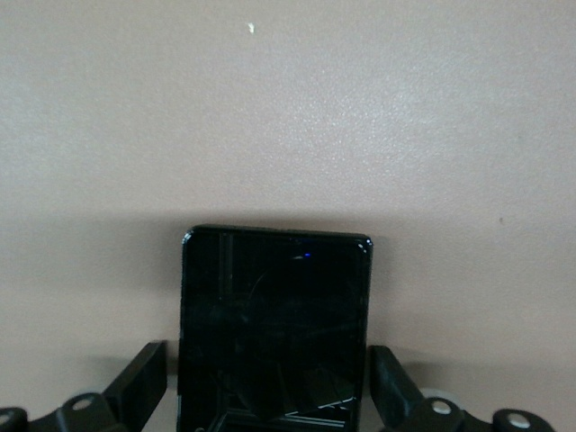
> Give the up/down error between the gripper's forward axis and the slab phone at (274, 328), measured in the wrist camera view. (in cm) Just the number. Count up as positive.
2.5
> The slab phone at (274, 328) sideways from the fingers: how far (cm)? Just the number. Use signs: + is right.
0.4
